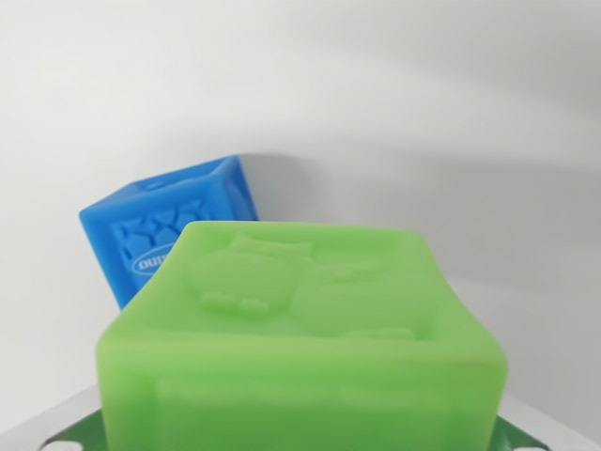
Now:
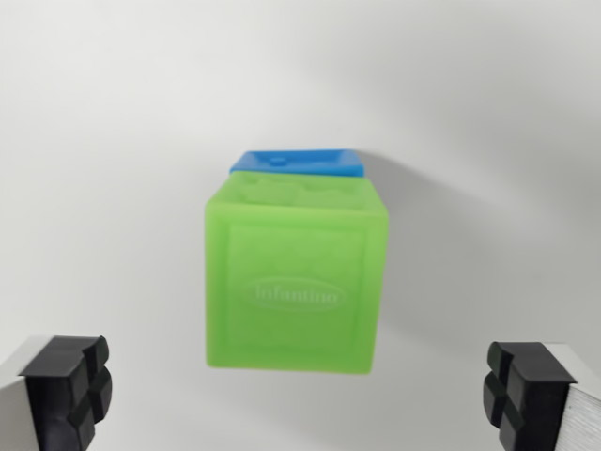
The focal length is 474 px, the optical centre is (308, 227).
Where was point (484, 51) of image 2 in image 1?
[341, 14]
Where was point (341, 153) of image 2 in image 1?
[223, 161]
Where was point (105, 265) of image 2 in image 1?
[30, 332]
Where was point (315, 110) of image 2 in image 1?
[186, 123]
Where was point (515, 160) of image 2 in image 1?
[411, 121]
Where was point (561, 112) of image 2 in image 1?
[445, 57]
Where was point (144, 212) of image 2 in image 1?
[49, 271]
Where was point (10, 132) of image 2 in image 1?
out of view
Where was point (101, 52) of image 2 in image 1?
out of view
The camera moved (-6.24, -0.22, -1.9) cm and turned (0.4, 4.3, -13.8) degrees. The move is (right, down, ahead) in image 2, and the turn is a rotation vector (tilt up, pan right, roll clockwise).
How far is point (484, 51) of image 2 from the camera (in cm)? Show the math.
In image 1: (341, 14)
Lens distortion: small
Without the rotation = (341, 14) rotated by (-0.4, -4.3, 13.8) degrees = (355, 29)
Shift in x = 355 − 484 = -129 px
Pixels from centre = 355 − 308 = 47 px
Depth = (focal length × move right − pixels from centre × move ahead) ÷ shift = (474 × (-6.24) − 47 × (-1.9)) ÷ (-129) = (-2957.76 − (-89.3)) ÷ (-129) = -2868.46 ÷ (-129) = 22.2 cm
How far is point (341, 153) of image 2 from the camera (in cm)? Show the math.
In image 1: (223, 161)
Lens distortion: small
Without the rotation = (223, 161) rotated by (-0.4, -4.3, 13.8) degrees = (204, 140)
Shift in x = 204 − 341 = -137 px
Pixels from centre = 204 − 308 = -104 px
Depth = (focal length × move right − pixels from centre × move ahead) ÷ shift = (474 × (-6.24) − (-104) × (-1.9)) ÷ (-137) = (-2957.76 − 197.6) ÷ (-137) = -3155.36 ÷ (-137) = 23.0 cm
